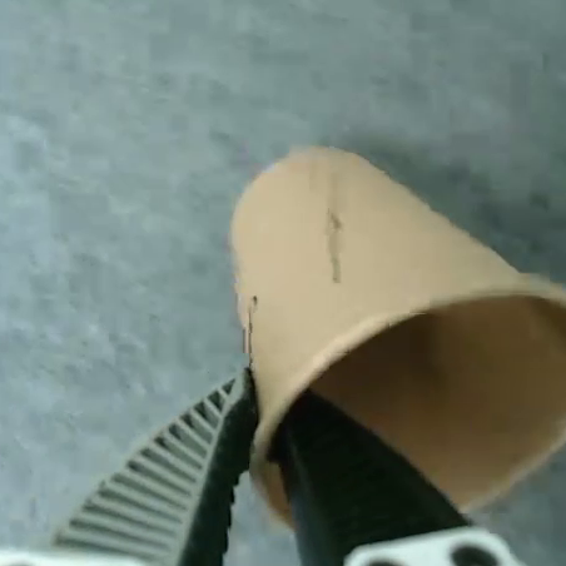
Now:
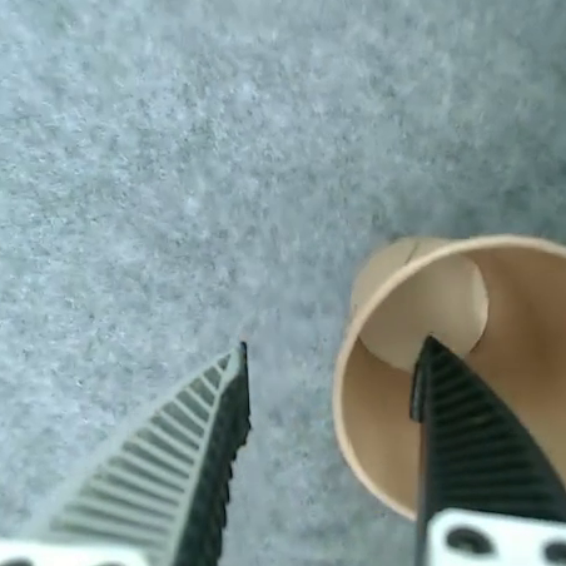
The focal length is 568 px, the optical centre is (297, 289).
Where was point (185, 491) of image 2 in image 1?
on the gripper
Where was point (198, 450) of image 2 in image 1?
on the gripper
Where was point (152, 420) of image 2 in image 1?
on the gripper
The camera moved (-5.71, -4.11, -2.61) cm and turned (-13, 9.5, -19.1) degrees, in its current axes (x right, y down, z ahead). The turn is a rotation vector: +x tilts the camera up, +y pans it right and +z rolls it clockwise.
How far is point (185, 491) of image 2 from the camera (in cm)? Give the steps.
Same point in image 1: it moves with the camera, so can't triangulate
Estimated depth ≈ 8.8 cm
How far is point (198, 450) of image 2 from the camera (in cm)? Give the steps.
Same point in image 1: it moves with the camera, so can't triangulate
Estimated depth ≈ 9.7 cm
